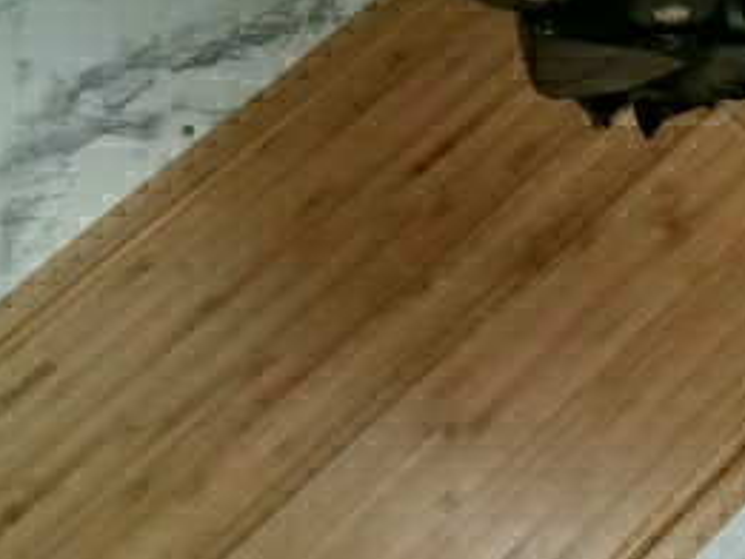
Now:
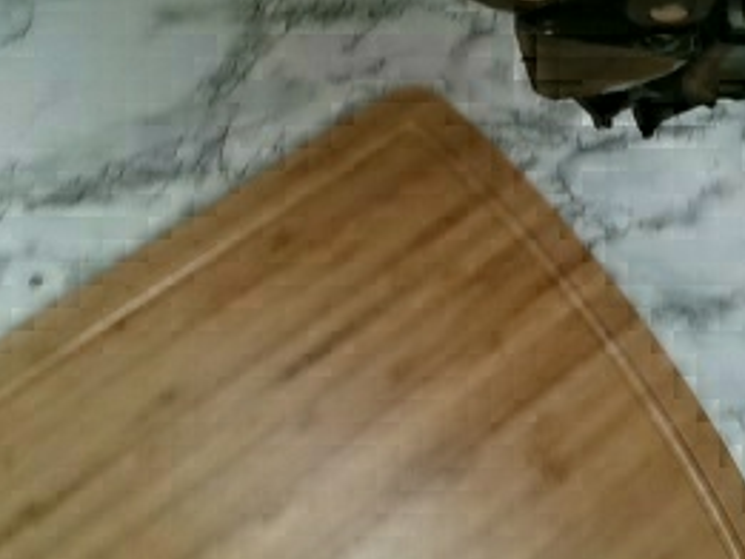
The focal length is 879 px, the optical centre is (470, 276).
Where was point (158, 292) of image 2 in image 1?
[294, 116]
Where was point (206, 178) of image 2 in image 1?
[323, 24]
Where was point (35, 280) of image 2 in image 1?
[187, 130]
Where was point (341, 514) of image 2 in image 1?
[483, 285]
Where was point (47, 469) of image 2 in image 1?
[218, 272]
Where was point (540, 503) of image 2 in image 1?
[671, 257]
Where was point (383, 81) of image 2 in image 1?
out of view
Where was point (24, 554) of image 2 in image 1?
[207, 345]
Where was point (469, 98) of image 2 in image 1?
out of view
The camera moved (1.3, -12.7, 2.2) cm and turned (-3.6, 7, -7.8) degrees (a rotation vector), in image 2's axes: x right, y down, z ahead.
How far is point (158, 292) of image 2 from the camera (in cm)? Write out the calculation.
Same point in image 1: (294, 116)
Lens distortion: small
With the camera's turn undone = (294, 116) rotated by (3.6, -7, 7.8) degrees = (204, 21)
Parallax in y = 21 − 292 = -271 px
Pixels from centre = 21 − 276 = -255 px
Depth = (focal length × move down − pixels from centre × move ahead) / parallax = (879 × (-12.7) − (-255) × 2.2) / (-271) = (-11163.3 − (-561)) / (-271) = -10602.3 / (-271) = 39.1 cm
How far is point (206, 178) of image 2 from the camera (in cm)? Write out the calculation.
Same point in image 1: (323, 24)
Lens distortion: small
With the camera's turn undone = (323, 24) rotated by (3.6, -7, 7.8) degrees = (247, -71)
Parallax in y = -71 − 178 = -249 px
Pixels from centre = -71 − 276 = -347 px
Depth = (focal length × move down − pixels from centre × move ahead) / parallax = (879 × (-12.7) − (-347) × 2.2) / (-249) = (-11163.3 − (-763.4)) / (-249) = -10399.9 / (-249) = 41.8 cm
